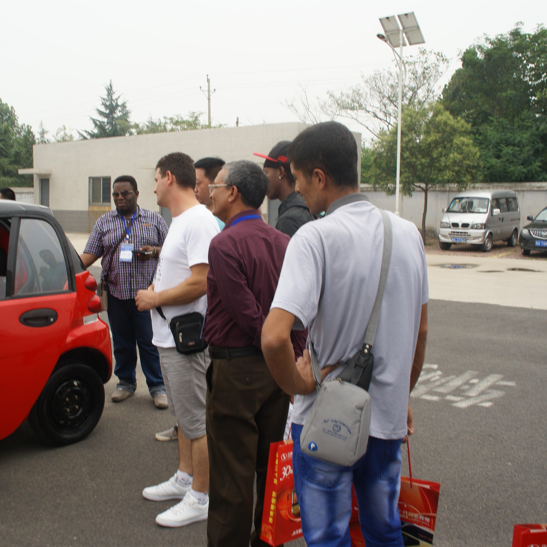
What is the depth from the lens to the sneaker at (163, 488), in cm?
309.3
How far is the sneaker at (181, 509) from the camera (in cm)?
287.3
